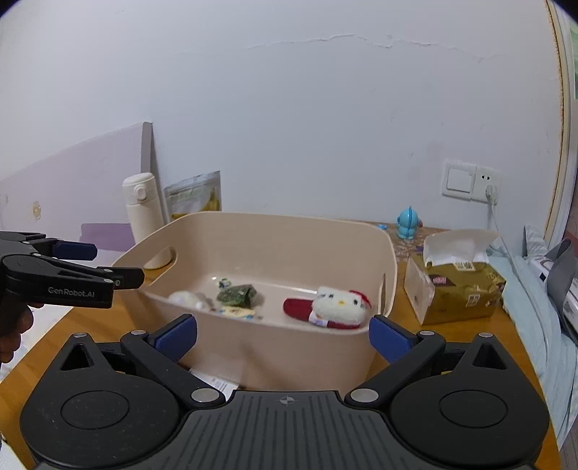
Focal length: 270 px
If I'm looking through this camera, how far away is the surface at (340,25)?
About 447 millimeters.
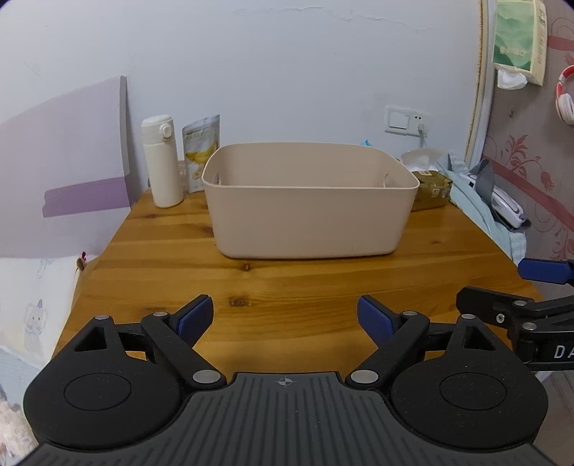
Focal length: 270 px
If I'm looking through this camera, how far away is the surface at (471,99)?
About 734 millimeters.
